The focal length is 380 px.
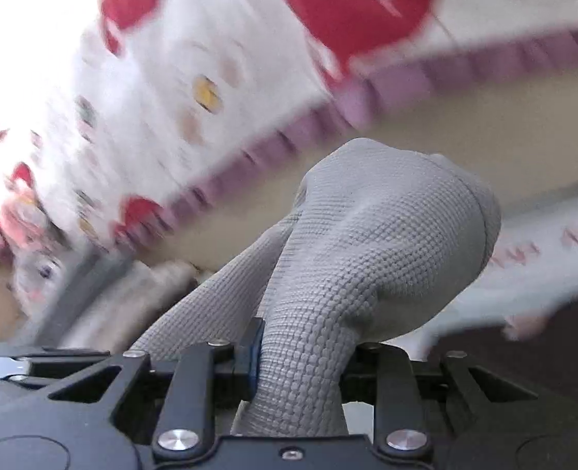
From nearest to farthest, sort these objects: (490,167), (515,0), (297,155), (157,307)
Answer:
1. (515,0)
2. (490,167)
3. (297,155)
4. (157,307)

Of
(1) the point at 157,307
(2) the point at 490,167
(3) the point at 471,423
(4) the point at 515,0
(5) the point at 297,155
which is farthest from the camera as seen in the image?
(1) the point at 157,307

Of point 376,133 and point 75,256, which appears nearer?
point 376,133

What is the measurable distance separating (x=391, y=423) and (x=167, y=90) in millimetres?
543

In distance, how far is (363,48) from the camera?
1.135ft

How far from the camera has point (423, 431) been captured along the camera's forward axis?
0.058 metres

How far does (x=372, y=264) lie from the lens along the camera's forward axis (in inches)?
4.31

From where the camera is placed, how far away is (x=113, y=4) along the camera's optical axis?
1.583ft

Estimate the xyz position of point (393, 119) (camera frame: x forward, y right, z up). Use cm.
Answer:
(42.1, 12.1, 13.3)

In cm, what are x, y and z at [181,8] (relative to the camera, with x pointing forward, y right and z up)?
(43.5, -14.3, 30.2)

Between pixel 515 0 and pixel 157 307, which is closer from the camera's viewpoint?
pixel 515 0

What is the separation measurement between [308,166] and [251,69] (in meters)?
0.150

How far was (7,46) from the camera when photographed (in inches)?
27.18

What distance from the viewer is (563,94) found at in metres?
0.317

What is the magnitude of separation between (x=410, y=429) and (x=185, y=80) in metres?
0.521

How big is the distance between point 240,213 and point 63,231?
555mm

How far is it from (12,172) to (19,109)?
0.678 ft

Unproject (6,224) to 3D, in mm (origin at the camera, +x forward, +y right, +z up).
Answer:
(834, -760, 34)

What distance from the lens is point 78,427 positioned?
0.055 metres

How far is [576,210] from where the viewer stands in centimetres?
36.2

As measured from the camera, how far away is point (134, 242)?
2.446 feet

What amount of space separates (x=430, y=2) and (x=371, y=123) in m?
0.162

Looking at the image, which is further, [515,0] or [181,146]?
[181,146]
